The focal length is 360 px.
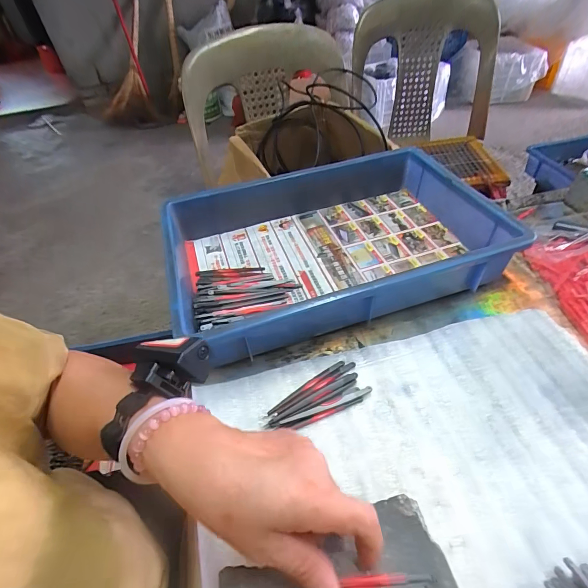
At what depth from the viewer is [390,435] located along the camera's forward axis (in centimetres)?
35.3

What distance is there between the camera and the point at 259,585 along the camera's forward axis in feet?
0.781

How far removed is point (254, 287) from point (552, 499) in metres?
0.373

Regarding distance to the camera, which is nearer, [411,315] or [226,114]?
[411,315]

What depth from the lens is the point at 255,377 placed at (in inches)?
16.13

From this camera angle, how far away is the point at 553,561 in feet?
0.908

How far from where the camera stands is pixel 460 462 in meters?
0.332

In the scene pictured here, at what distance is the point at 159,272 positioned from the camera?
137.5cm

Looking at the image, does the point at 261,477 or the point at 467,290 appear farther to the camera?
the point at 467,290

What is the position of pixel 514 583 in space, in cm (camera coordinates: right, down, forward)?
(16.5, 21.7, 27.1)

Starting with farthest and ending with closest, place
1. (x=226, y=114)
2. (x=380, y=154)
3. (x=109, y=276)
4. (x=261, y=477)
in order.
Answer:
(x=226, y=114) > (x=109, y=276) > (x=380, y=154) > (x=261, y=477)

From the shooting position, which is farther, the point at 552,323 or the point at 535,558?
the point at 552,323

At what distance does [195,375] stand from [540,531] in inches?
11.97

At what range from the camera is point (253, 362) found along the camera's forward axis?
429mm

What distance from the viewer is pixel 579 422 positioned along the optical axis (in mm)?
352

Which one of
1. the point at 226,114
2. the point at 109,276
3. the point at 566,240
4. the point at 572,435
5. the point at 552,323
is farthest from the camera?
the point at 226,114

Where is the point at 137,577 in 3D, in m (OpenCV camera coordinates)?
(-0.118, 0.214, 0.269)

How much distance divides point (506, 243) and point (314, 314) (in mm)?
243

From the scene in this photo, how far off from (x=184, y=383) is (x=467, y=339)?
322mm

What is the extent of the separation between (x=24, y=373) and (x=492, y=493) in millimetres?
389

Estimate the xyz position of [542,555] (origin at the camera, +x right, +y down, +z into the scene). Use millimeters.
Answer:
(192, 203, 280)

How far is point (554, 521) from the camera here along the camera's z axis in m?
0.296

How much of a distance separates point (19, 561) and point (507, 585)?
1.068ft
